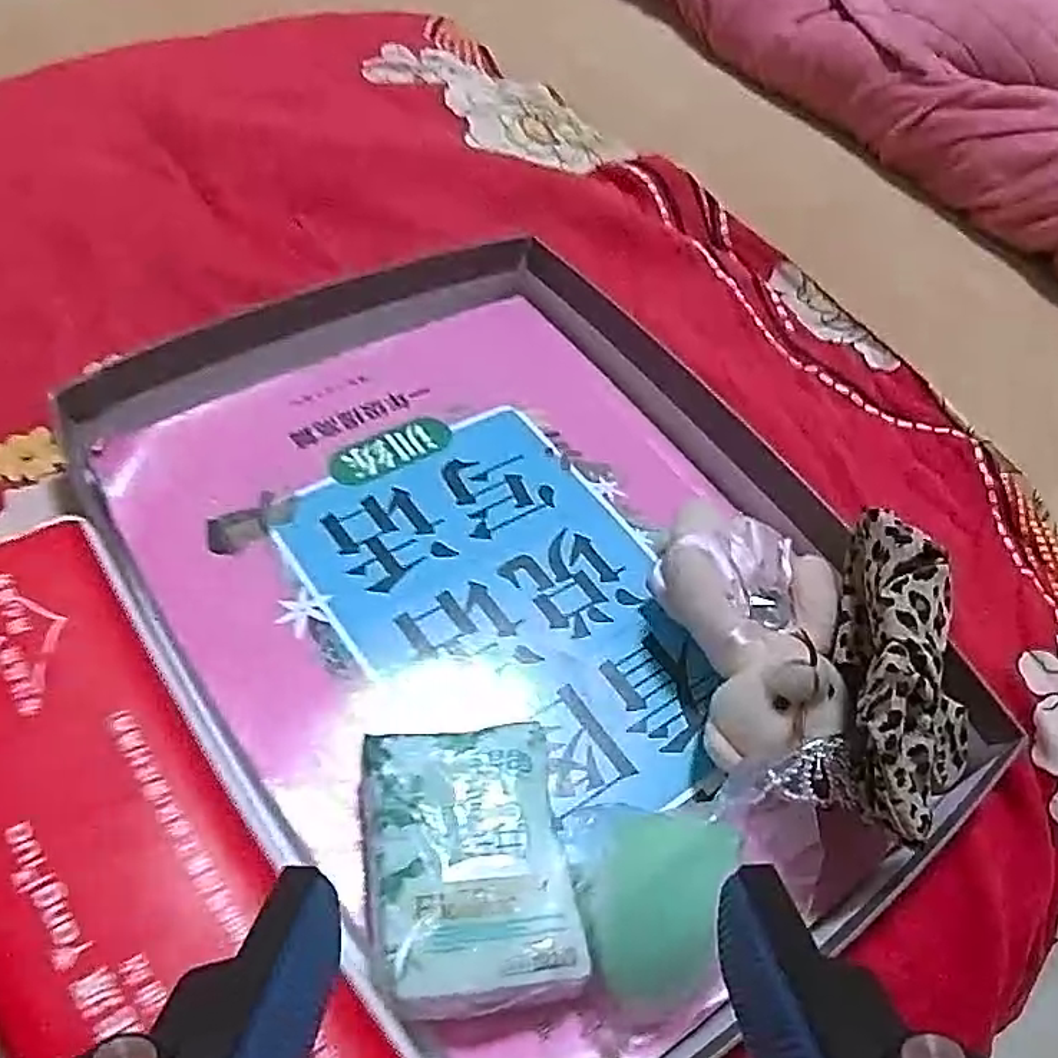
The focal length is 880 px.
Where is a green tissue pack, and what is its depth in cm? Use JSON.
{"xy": [475, 876], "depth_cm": 22.1}
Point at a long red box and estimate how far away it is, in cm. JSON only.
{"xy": [112, 804], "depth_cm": 16.4}
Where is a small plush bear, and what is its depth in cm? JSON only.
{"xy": [744, 630], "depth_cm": 28.0}
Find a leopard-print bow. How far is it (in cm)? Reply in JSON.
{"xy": [896, 660], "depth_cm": 23.6}
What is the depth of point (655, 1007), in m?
0.23
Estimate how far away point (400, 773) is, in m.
0.23
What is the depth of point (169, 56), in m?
0.46
